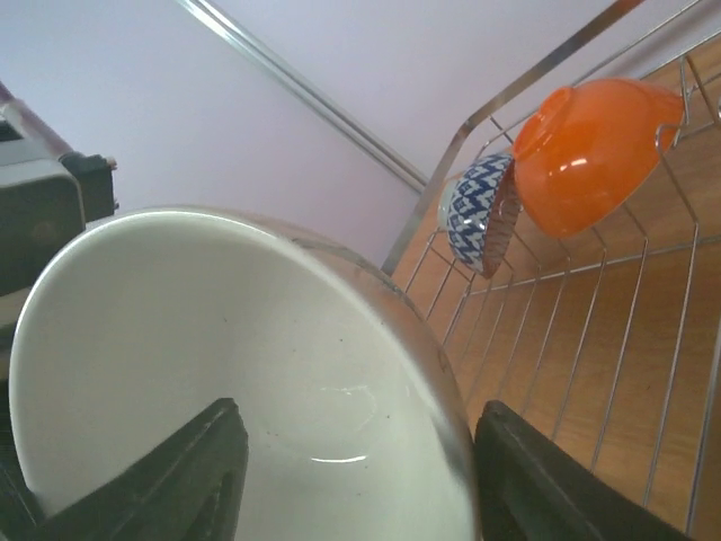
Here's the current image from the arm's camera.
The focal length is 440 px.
Estimate, in the real 3D scene, the distance from the spot at pixel (303, 315) to the spot at pixel (249, 90). Use millimetres. Digits only.

769

Which object, the spot at pixel (249, 90) or the spot at pixel (696, 307), has more distance to the camera?

spot at pixel (249, 90)

Please give distance of the spot at pixel (696, 307) from the spot at pixel (339, 77). Use millimetres. Digits only.

643

What is the depth value of the spot at pixel (303, 315) in millimetres? Digits only.

133

How far away does the spot at pixel (24, 313) sit from the point where this was shot in millimetres? Digits only.

103

Estimate the distance between the camera and the spot at pixel (356, 287). Use millimetres. Digits only.

81

Is the distance from the camera to the spot at pixel (199, 366) greater than the distance to the spot at pixel (339, 77)?

no

